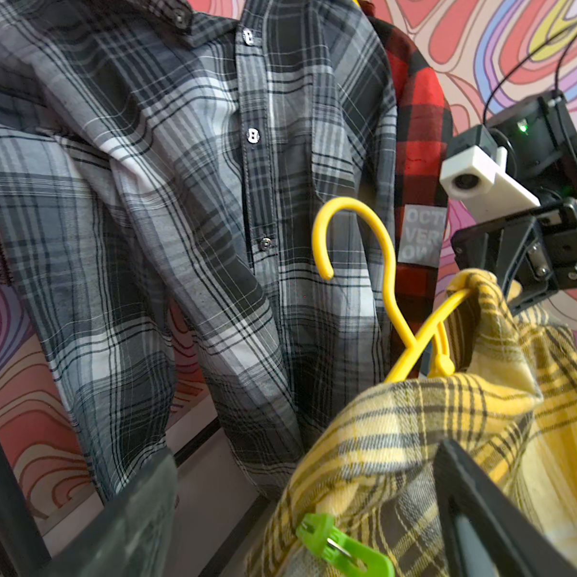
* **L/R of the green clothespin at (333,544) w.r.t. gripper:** Right.
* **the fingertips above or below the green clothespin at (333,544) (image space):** Above.
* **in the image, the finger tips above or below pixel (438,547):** Above.
